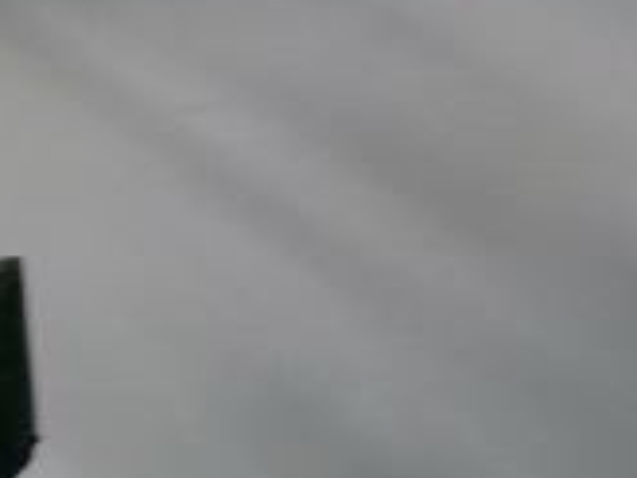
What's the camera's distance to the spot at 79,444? about 17.0 cm
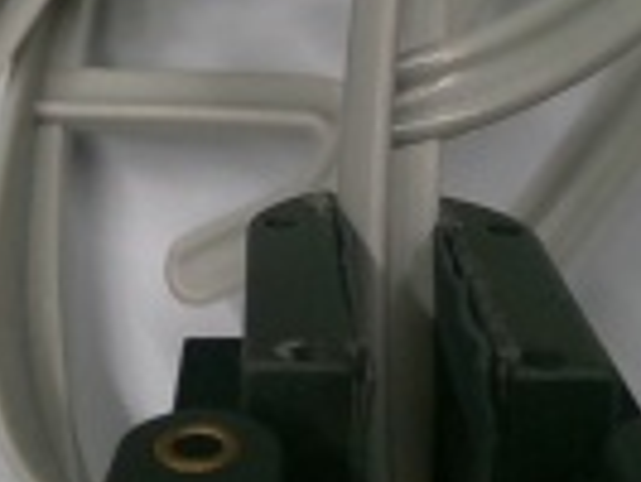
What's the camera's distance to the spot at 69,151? about 17.4 cm
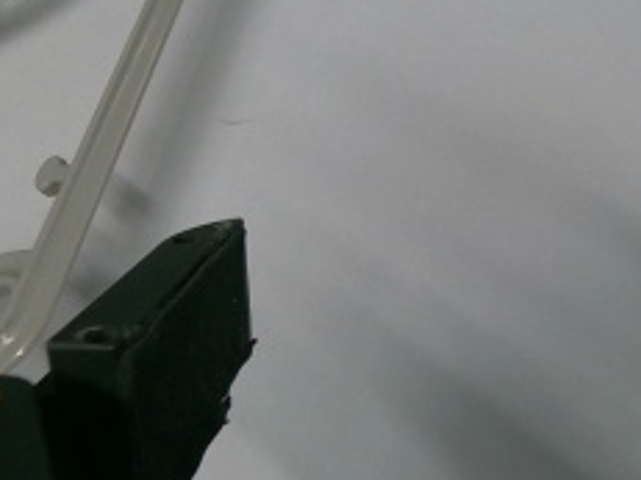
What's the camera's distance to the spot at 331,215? about 16.3 cm
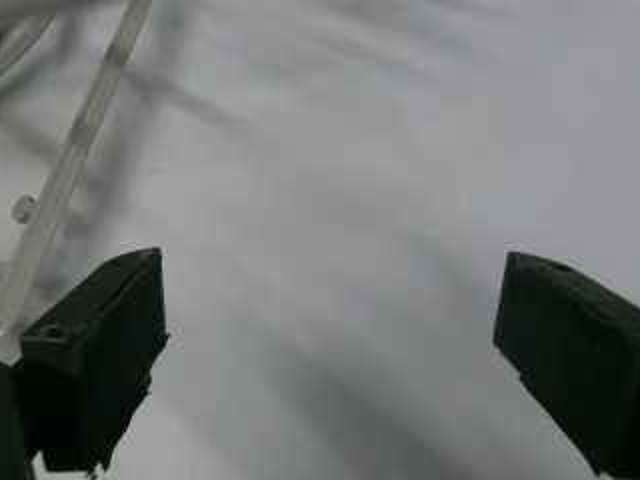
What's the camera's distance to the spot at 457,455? about 12.6 cm
